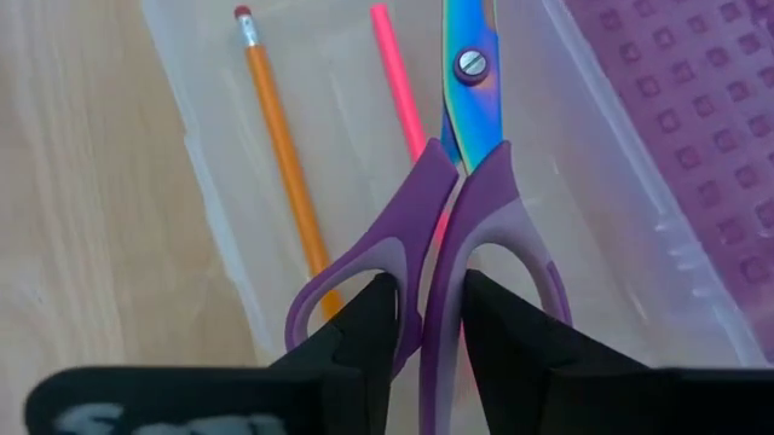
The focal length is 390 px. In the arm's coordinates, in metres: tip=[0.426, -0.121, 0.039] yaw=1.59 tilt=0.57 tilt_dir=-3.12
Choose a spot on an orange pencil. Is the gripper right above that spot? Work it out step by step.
Orange pencil: pixel (284, 152)
Where the gripper would land: (427, 286)
Gap right in the image: about -0.053 m
Gap up in the image: about 0.055 m
Image right, in the arm's axes = (cos(yaw), sin(yaw)) = (cos(1.59), sin(1.59)) = (-0.019, 1.000)
Image up, in the arm's axes = (-sin(yaw), cos(yaw)) = (-1.000, -0.019)
Move = gap right * image right + gap up * image up = -0.053 * (-0.019, 1.000) + 0.055 * (-1.000, -0.019) = (-0.054, -0.054) m
Target = tip + move = (0.426, -0.121) + (-0.054, -0.054) = (0.372, -0.175) m
Length of the move = sqrt((-0.054)^2 + (-0.054)^2) = 0.076 m
Lined up (within 0.02 m)? 0.076 >= 0.02, so no
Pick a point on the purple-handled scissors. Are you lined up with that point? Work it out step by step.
Purple-handled scissors: pixel (486, 191)
Where the gripper would land: (427, 286)
Gap right in the image: about 0.014 m
Gap up in the image: about 0.023 m
Image right, in the arm's axes = (cos(yaw), sin(yaw)) = (cos(1.59), sin(1.59)) = (-0.019, 1.000)
Image up, in the arm's axes = (-sin(yaw), cos(yaw)) = (-1.000, -0.019)
Move = gap right * image right + gap up * image up = 0.014 * (-0.019, 1.000) + 0.023 * (-1.000, -0.019) = (-0.023, 0.014) m
Target = tip + move = (0.426, -0.121) + (-0.023, 0.014) = (0.403, -0.107) m
Length of the move = sqrt((-0.023)^2 + 0.014^2) = 0.027 m
Lined up (within 0.02 m)? 0.027 >= 0.02, so no
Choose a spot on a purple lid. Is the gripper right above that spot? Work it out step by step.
Purple lid: pixel (677, 109)
Where the gripper would land: (427, 286)
Gap right in the image: about 0.111 m
Gap up in the image: about 0.076 m
Image right, in the arm's axes = (cos(yaw), sin(yaw)) = (cos(1.59), sin(1.59)) = (-0.019, 1.000)
Image up, in the arm's axes = (-sin(yaw), cos(yaw)) = (-1.000, -0.019)
Move = gap right * image right + gap up * image up = 0.111 * (-0.019, 1.000) + 0.076 * (-1.000, -0.019) = (-0.078, 0.110) m
Target = tip + move = (0.426, -0.121) + (-0.078, 0.110) = (0.348, -0.011) m
Length of the move = sqrt((-0.078)^2 + 0.110^2) = 0.135 m
Lined up (within 0.02 m)? 0.135 >= 0.02, so no
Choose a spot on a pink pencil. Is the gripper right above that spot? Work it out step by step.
Pink pencil: pixel (399, 79)
Where the gripper would land: (427, 286)
Gap right in the image: about -0.006 m
Gap up in the image: about 0.087 m
Image right, in the arm's axes = (cos(yaw), sin(yaw)) = (cos(1.59), sin(1.59)) = (-0.019, 1.000)
Image up, in the arm's axes = (-sin(yaw), cos(yaw)) = (-1.000, -0.019)
Move = gap right * image right + gap up * image up = -0.006 * (-0.019, 1.000) + 0.087 * (-1.000, -0.019) = (-0.087, -0.008) m
Target = tip + move = (0.426, -0.121) + (-0.087, -0.008) = (0.339, -0.129) m
Length of the move = sqrt((-0.087)^2 + (-0.008)^2) = 0.087 m
Lined up (within 0.02 m)? 0.087 >= 0.02, so no
